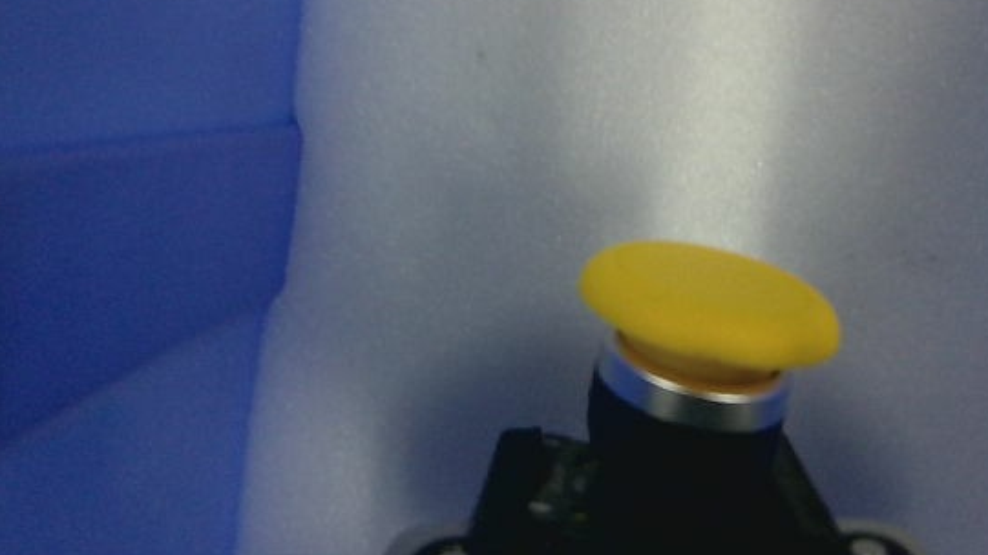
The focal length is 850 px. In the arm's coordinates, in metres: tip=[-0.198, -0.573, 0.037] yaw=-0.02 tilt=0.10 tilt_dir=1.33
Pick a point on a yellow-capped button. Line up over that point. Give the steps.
Yellow-capped button: pixel (711, 318)
Where the gripper would land: (636, 462)
Gap right in the image ≈ 0.009 m
Gap up in the image ≈ 0.034 m
Image right, in the arm's axes = (cos(yaw), sin(yaw)) = (cos(-0.02), sin(-0.02)) = (1.000, -0.020)
Image up, in the arm's axes = (-sin(yaw), cos(yaw)) = (0.020, 1.000)
Move = gap right * image right + gap up * image up = 0.009 * (1.000, -0.020) + 0.034 * (0.020, 1.000) = (0.010, 0.034) m
Goal = tip + move = (-0.198, -0.573) + (0.010, 0.034) = (-0.188, -0.539) m
Distance to move = sqrt(0.010^2 + 0.034^2) = 0.035 m
Lined up already (within 0.02 m)? 0.035 >= 0.02, so no
